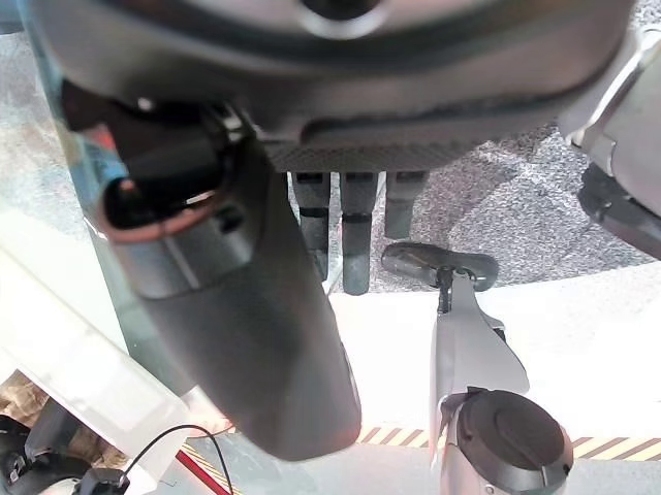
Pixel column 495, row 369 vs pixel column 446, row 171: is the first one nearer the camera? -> Yes
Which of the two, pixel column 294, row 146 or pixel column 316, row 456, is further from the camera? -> Pixel column 316, row 456
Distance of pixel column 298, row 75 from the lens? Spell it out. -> Five centimetres
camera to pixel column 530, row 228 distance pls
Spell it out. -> Fifty-four centimetres
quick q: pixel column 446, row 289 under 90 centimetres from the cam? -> Yes
